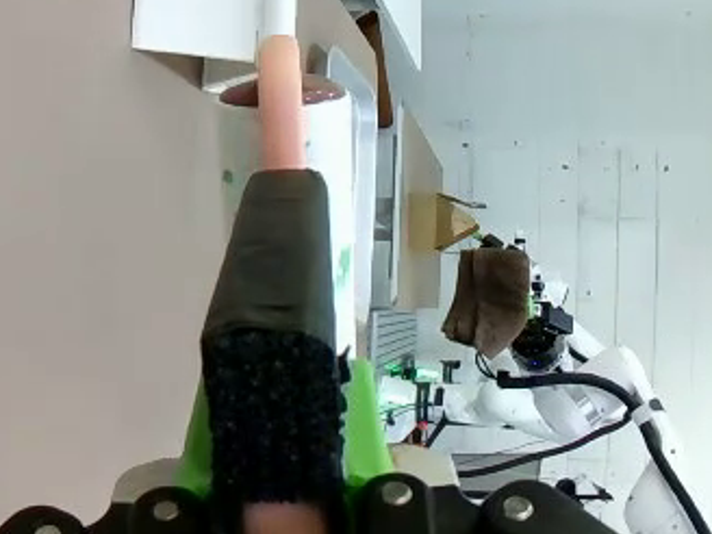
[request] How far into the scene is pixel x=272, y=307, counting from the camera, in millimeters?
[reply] 111 millimeters
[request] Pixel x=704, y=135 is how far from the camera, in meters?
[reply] 3.940 meters
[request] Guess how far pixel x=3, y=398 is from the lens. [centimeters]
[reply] 37.0 centimeters
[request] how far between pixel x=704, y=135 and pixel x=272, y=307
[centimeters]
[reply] 433.6 centimeters
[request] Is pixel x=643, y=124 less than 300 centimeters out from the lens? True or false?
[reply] False
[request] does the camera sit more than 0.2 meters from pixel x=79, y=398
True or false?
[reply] True
